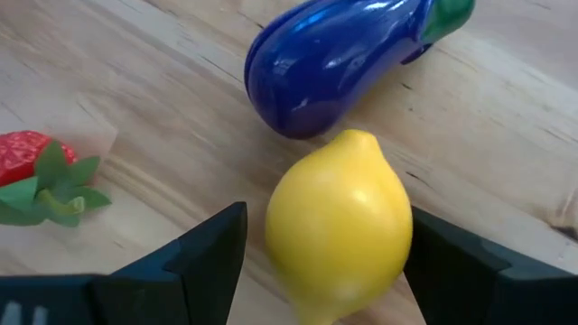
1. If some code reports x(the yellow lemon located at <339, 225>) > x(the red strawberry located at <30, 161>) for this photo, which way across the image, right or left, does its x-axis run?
right
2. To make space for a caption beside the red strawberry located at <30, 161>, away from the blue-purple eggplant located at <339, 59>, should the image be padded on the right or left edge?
left
